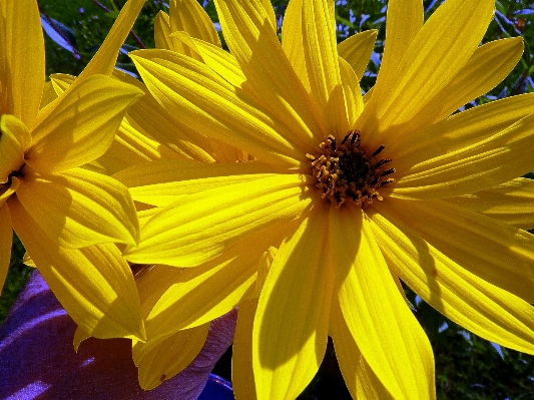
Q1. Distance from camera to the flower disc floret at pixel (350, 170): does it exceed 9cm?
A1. yes

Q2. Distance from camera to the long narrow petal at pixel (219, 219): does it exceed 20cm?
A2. no

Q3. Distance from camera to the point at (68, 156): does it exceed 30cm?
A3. no

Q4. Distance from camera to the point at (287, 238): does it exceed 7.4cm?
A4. yes

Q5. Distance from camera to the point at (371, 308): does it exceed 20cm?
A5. no

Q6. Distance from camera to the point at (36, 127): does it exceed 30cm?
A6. no

